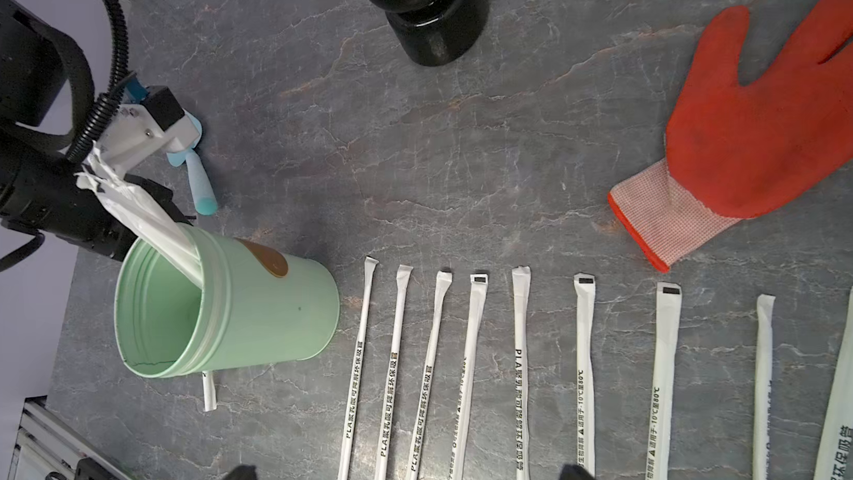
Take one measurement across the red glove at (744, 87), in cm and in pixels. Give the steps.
True size ≈ 12.9 cm
Edge pixels: (705, 28), (811, 187)
Apparent size = √((811 − 705)² + (187 − 28)²) = 191 px
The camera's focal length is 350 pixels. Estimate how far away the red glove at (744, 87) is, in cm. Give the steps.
Depth = focal length × true size / apparent size = 350 × 12.9 / 191 = 23.6 cm
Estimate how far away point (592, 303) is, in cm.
27.3
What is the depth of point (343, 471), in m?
0.348
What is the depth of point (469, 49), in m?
0.338
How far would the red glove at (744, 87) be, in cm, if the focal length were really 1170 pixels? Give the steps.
Depth = focal length × true size / apparent size = 1170 × 12.9 / 191 = 79.0 cm
